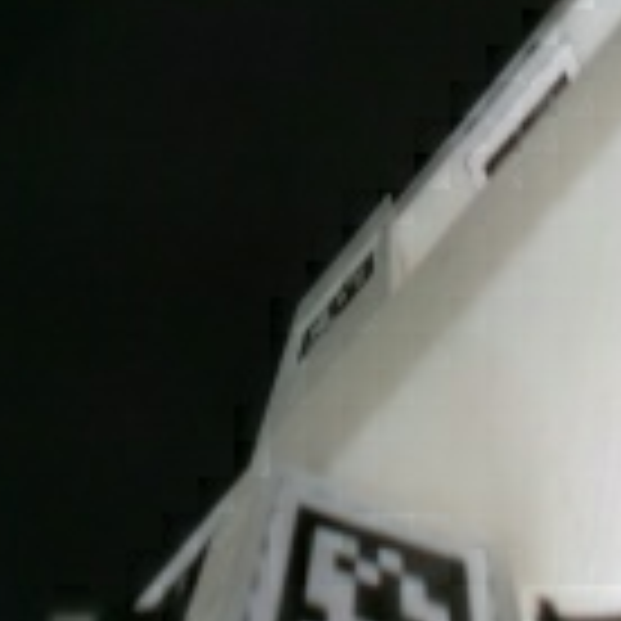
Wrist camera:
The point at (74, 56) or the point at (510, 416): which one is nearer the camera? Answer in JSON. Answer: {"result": "point at (510, 416)"}
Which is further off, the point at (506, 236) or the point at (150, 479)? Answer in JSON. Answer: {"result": "point at (150, 479)"}
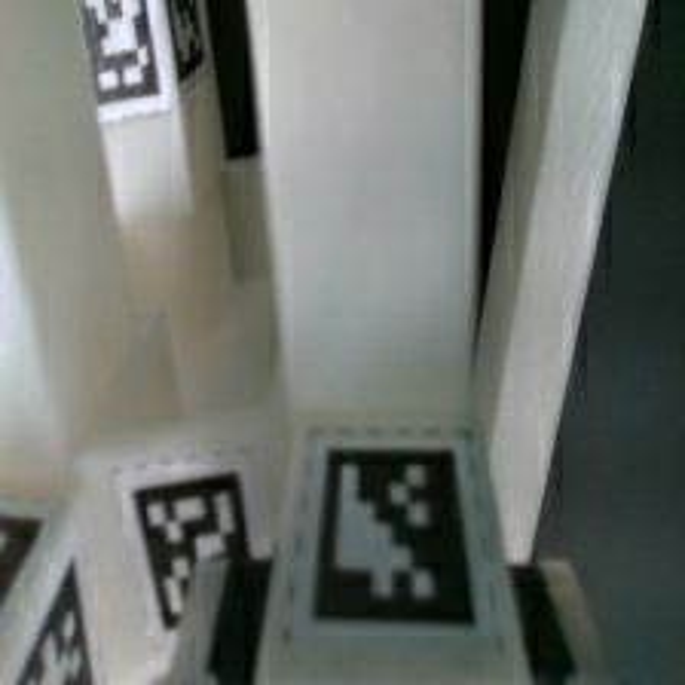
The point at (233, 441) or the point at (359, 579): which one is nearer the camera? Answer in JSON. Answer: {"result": "point at (359, 579)"}
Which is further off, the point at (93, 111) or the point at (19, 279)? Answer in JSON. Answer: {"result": "point at (93, 111)"}
